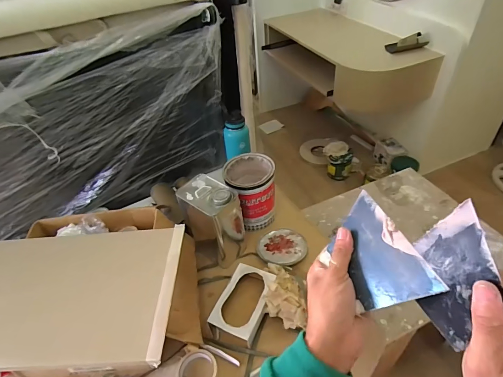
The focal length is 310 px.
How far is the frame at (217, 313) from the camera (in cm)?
83.6
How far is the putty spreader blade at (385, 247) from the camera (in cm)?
35.9
